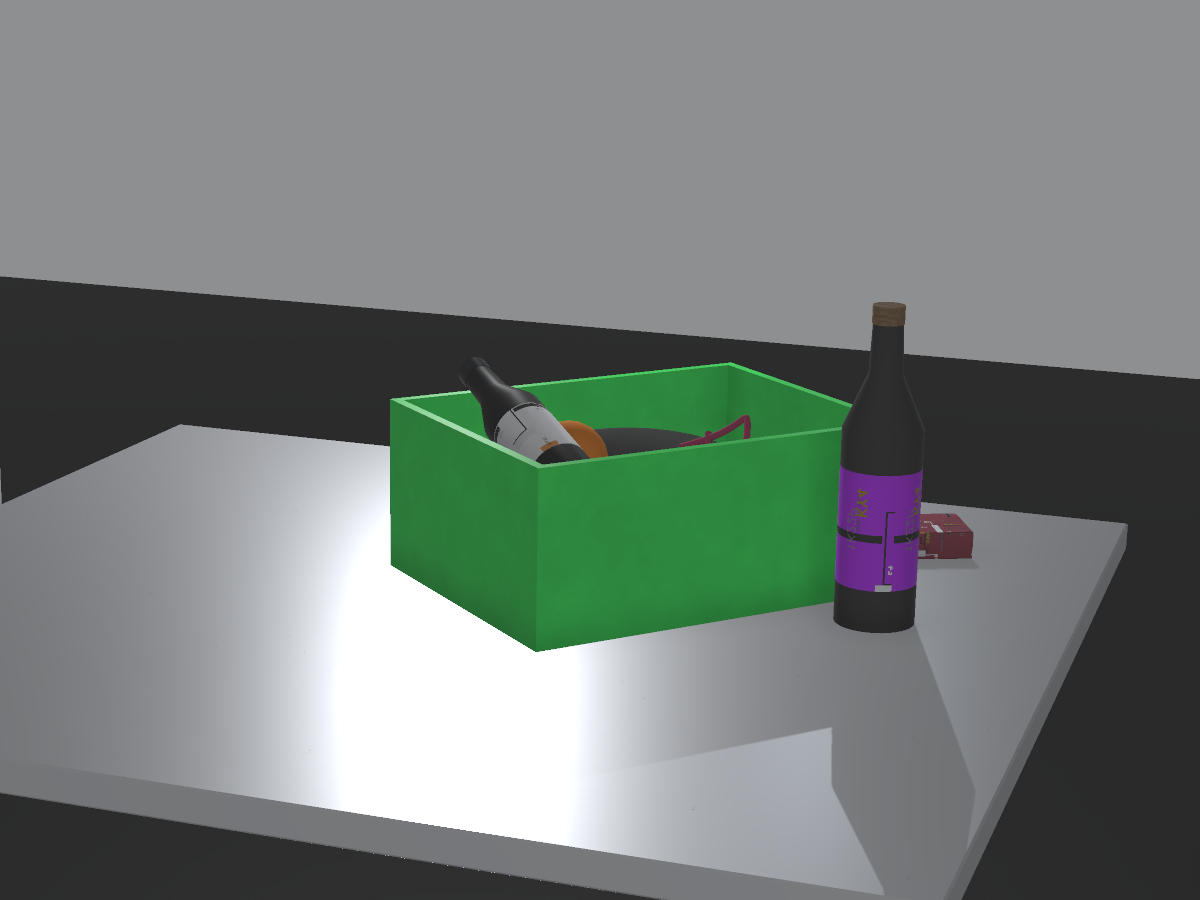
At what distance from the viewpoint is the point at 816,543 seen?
230.5 cm

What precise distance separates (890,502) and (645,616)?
0.809 feet

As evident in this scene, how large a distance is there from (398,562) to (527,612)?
266 mm

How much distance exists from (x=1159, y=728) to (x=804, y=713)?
216.9cm

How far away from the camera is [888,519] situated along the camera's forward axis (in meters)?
2.215

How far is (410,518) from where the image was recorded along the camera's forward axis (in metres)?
2.368

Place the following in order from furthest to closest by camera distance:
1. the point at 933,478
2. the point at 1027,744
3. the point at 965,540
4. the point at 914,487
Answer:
the point at 933,478, the point at 965,540, the point at 914,487, the point at 1027,744

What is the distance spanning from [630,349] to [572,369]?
329 millimetres

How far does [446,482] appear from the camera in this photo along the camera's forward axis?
7.514 ft

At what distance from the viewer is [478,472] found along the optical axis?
223.0 centimetres

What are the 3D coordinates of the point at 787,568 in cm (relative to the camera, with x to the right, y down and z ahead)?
(17.7, 11.2, 229.4)

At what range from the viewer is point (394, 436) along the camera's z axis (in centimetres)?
237.9

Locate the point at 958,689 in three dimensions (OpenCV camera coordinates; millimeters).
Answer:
(310, 207, 2097)

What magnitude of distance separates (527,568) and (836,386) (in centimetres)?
444.3

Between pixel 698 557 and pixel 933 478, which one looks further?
pixel 933 478

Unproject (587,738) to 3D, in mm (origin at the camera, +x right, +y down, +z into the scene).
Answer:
(-10, 234, 1965)

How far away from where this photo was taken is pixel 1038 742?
3973 mm

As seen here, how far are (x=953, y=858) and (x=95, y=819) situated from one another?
2.111 meters

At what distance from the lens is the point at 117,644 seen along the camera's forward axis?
7.115 feet

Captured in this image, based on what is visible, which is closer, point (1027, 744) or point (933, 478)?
point (1027, 744)

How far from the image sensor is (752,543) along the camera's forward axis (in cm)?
226.7

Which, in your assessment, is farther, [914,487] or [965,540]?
[965,540]

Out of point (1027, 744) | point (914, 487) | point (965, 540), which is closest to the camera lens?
point (1027, 744)
